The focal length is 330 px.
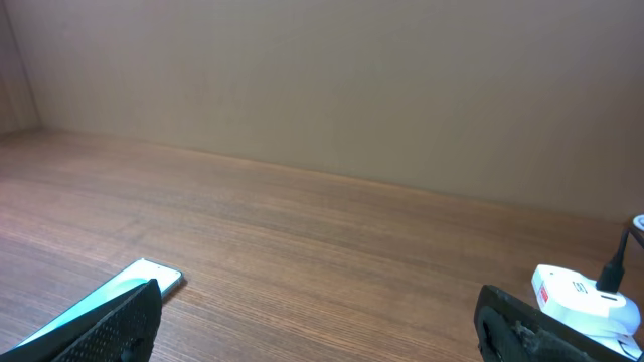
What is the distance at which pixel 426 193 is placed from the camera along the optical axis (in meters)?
0.597

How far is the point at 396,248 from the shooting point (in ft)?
1.435

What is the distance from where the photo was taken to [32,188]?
55.0 cm

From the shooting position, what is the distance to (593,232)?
496mm

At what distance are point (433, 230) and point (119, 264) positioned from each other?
0.419 meters

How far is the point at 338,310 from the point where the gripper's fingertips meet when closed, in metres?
0.263

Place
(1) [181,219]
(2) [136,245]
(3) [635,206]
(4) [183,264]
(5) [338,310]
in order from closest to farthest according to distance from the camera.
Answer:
(5) [338,310], (4) [183,264], (2) [136,245], (1) [181,219], (3) [635,206]

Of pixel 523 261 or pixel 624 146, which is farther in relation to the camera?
pixel 624 146

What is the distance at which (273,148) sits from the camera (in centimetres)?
68.5

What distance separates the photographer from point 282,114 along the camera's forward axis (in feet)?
2.130

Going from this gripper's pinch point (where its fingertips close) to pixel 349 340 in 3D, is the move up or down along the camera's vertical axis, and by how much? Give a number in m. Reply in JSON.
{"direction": "down", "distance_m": 0.115}

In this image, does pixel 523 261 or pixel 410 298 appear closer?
pixel 410 298

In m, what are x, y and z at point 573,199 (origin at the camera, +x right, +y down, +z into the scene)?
(0.424, 0.033, 0.538)

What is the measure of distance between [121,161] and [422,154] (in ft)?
1.979

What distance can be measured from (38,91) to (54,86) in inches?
2.54

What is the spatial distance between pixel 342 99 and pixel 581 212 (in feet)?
1.474

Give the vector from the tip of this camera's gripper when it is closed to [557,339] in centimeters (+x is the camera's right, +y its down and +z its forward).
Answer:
(4.7, -0.3, -3.1)

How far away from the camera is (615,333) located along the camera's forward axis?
0.280 meters

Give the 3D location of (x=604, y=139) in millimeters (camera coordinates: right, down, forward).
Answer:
(436, -62, 493)

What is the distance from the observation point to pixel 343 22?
0.549 m

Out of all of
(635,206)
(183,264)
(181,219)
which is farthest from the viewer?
(635,206)

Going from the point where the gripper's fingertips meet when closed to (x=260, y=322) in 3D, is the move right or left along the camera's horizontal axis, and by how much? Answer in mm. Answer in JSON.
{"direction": "left", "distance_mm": 57}

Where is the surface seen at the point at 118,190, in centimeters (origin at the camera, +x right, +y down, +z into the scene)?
(-34.4, 1.8, 55.6)

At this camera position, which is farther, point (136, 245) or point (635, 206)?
point (635, 206)

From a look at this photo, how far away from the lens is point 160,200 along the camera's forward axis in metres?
0.533

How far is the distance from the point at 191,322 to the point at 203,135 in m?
0.497

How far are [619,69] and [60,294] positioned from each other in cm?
75.7
